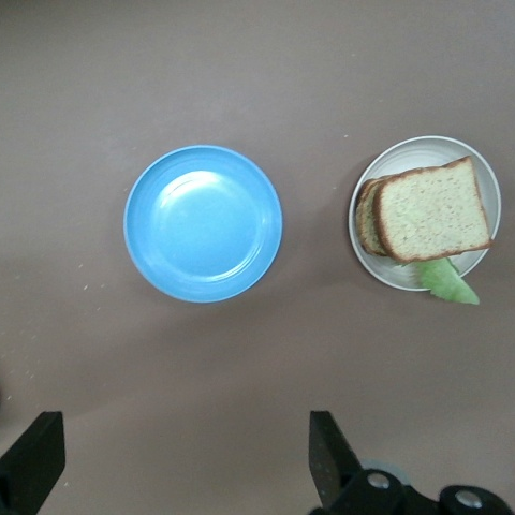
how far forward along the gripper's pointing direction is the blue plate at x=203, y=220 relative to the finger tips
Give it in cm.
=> Approximately 38.2 cm.
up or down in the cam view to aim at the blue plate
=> Up, in its own frame.
